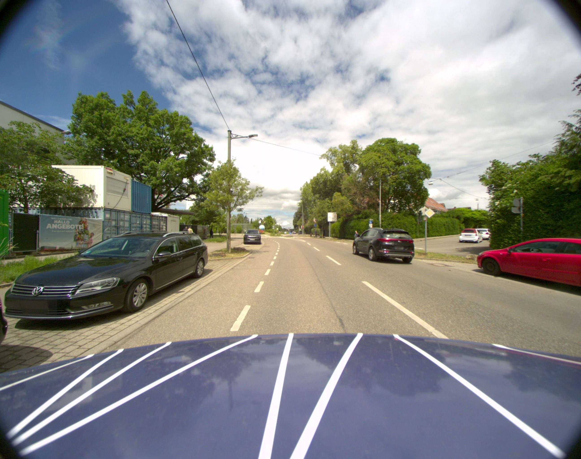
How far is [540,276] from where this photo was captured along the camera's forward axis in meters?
5.66

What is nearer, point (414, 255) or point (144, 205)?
point (414, 255)

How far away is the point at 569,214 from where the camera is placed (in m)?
8.26

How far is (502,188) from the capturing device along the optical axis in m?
12.1

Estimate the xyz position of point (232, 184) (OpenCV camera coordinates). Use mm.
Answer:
(-3443, -2729, 11782)

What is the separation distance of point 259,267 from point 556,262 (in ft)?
30.8

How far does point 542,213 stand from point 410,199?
71.5 ft

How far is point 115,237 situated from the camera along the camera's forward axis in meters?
14.6

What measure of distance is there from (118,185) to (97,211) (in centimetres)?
243

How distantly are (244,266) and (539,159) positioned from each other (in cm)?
1665

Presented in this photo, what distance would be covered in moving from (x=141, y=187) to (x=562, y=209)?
25749 millimetres

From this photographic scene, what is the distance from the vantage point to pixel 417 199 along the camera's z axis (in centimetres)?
2993

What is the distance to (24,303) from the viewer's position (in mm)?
2947

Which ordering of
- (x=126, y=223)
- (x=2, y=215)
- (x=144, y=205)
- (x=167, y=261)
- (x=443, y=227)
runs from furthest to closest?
(x=443, y=227) → (x=144, y=205) → (x=126, y=223) → (x=2, y=215) → (x=167, y=261)

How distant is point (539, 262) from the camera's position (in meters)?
5.69

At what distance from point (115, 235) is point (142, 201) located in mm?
3957

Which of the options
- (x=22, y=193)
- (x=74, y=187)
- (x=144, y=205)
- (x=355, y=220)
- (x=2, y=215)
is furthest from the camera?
(x=355, y=220)

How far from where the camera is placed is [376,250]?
9178 millimetres

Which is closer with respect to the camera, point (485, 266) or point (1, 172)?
point (485, 266)

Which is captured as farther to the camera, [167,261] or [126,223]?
[126,223]

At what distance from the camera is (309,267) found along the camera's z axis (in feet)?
29.7

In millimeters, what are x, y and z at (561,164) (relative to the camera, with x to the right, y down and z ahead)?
(11508, -2869, 8690)

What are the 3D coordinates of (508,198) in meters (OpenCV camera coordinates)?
(11.54, -1.75, 10.85)
